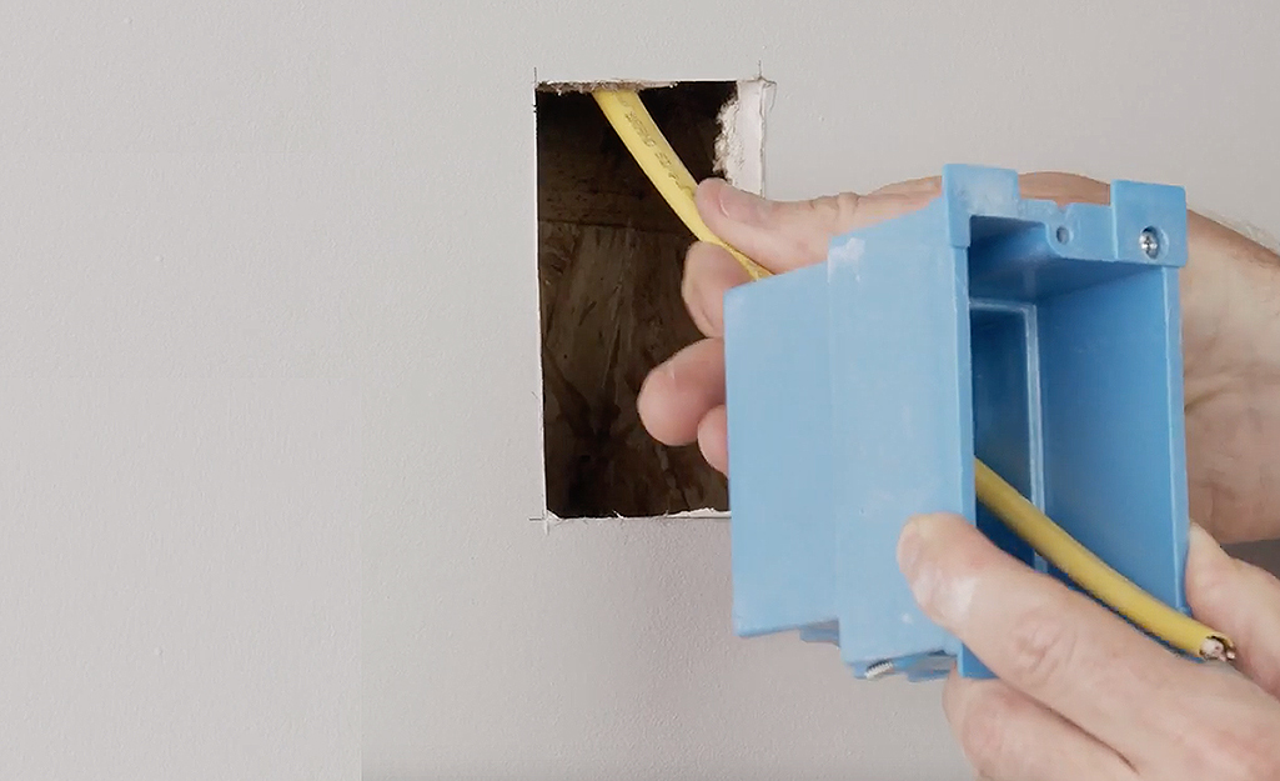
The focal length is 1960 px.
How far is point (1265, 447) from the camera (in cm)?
44.7
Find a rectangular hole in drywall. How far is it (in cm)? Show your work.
Location: (621, 298)
Edge pixels: (610, 516), (644, 90)
Apparent span = √((644 − 610)² + (516 − 90)²) = 427 px
Actual span ≈ 10.7 cm
Depth = focal length × actual span ÷ apparent span = 1960 × 10.7 ÷ 427 = 49.1 cm
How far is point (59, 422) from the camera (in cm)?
40.0
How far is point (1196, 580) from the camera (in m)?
0.342
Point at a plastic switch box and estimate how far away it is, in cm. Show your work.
Location: (948, 396)
Edge pixels: (732, 565), (1185, 239)
Apparent span = √((1185 − 732)² + (565 − 239)²) = 558 px
Actual span ≈ 10.0 cm
Depth = focal length × actual span ÷ apparent span = 1960 × 10.0 ÷ 558 = 35.1 cm
